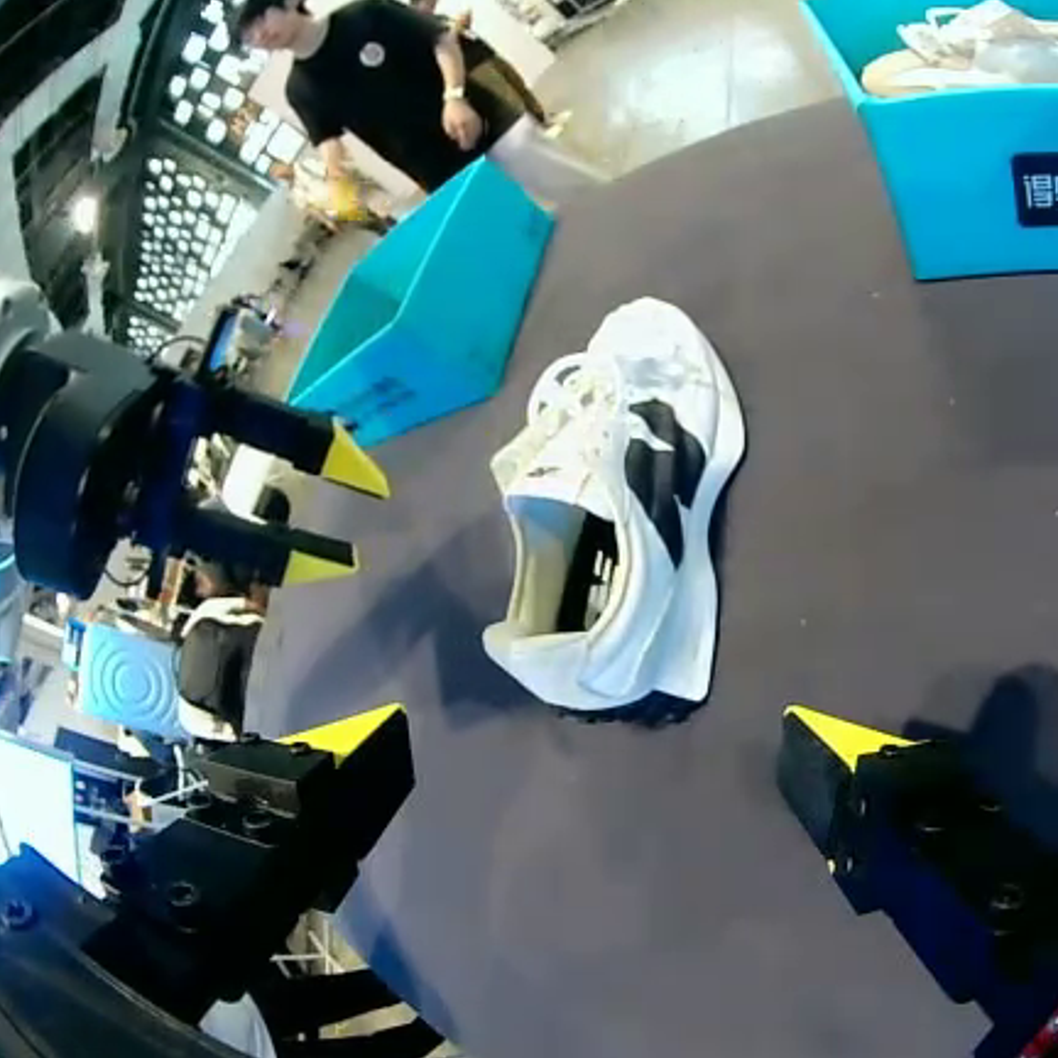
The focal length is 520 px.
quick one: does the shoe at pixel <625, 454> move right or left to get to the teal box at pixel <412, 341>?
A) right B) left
B
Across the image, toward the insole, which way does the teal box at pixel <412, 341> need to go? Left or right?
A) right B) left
A
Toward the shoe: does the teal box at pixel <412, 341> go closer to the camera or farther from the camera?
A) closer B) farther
A
